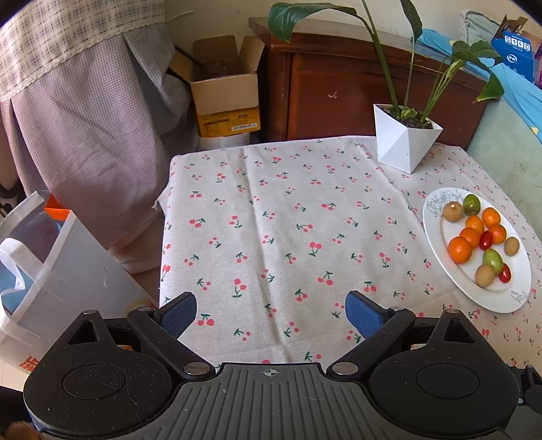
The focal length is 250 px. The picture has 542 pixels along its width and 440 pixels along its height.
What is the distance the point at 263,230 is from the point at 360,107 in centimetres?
26.6

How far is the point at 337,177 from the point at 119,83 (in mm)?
360

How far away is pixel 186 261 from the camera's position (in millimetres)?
236

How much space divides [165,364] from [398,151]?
0.38 meters

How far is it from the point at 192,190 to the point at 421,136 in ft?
1.06

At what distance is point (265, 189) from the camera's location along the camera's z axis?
12.08 inches

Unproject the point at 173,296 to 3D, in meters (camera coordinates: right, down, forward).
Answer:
(-0.089, 0.057, 0.213)

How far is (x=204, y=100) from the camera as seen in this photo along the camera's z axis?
1.371 feet

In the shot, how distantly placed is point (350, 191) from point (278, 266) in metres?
0.15

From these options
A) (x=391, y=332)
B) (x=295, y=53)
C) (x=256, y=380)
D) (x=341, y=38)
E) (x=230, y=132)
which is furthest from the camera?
(x=230, y=132)

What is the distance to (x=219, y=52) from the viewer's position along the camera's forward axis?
1.841 feet

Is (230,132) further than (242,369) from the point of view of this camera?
Yes

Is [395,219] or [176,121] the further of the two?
[176,121]

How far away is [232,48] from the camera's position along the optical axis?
56.2 centimetres

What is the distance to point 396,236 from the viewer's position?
26.9cm

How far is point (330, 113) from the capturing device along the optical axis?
0.36m

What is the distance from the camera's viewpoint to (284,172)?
333mm

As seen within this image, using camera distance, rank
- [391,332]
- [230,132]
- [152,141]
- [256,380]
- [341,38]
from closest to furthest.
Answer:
[256,380]
[391,332]
[341,38]
[152,141]
[230,132]

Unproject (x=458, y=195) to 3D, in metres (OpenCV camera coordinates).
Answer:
(0.281, -0.057, 0.302)

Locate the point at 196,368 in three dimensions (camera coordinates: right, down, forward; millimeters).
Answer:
(-21, 37, 60)

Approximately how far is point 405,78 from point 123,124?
0.46 metres

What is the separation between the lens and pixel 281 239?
25.7cm
